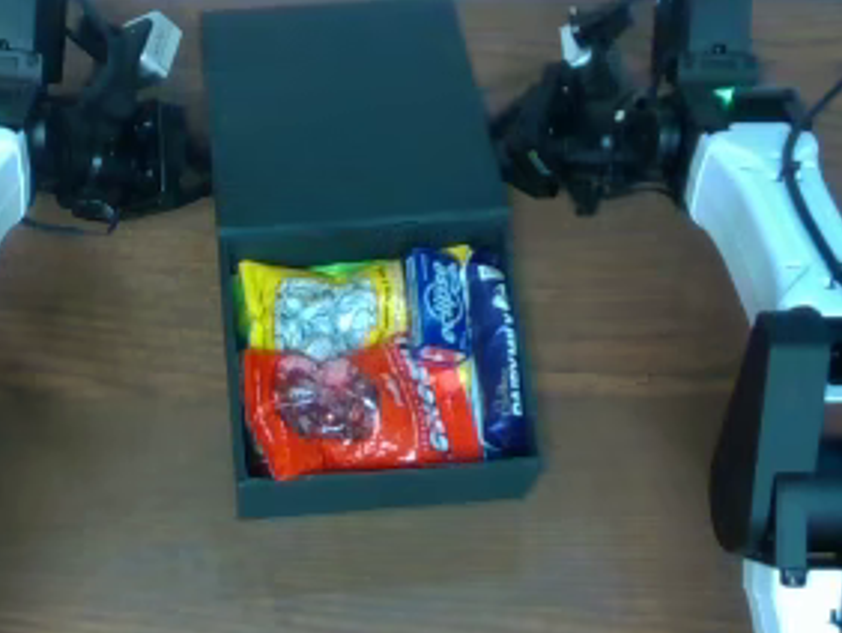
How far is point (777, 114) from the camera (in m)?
0.783
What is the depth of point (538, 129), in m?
0.902
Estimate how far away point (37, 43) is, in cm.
83.5
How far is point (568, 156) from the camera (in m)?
0.924
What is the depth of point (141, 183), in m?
0.906
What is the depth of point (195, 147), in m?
0.958
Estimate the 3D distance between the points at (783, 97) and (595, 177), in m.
0.154
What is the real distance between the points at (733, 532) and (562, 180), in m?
0.343
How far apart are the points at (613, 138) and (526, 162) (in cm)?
6.1
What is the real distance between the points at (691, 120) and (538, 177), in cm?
16.4
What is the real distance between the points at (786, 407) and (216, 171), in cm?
47.9
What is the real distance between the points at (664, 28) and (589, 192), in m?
0.131
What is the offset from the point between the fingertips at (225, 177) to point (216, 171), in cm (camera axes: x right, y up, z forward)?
-0.6, 0.1, -1.4
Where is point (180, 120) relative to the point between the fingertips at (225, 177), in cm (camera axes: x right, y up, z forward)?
-2.7, 1.8, -8.8
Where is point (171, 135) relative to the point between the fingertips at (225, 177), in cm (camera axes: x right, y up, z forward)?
-3.2, 0.7, -9.3
